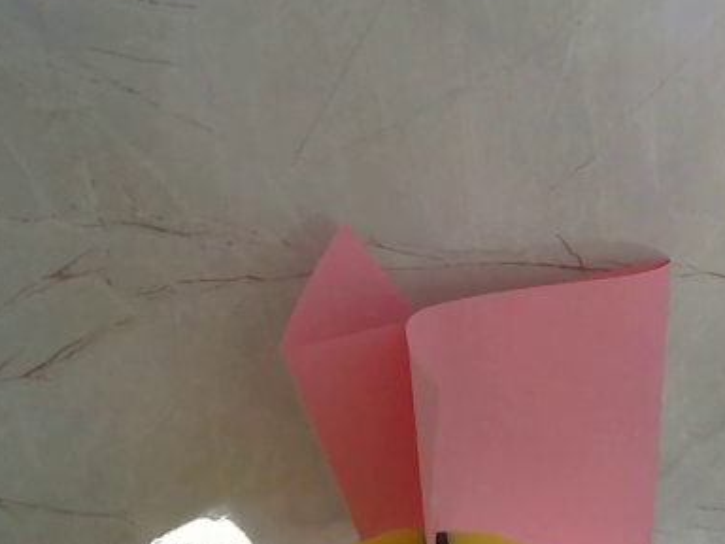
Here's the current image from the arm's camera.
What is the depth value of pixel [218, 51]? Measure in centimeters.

Around 9.1 cm.

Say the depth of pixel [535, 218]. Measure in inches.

Around 4.5 in.

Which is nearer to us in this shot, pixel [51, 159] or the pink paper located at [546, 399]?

Pixel [51, 159].

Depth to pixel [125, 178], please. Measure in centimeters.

Around 9.0 cm.

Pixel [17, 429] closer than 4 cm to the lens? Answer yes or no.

No.

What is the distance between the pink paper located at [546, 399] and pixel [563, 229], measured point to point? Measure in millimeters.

Around 28 mm.

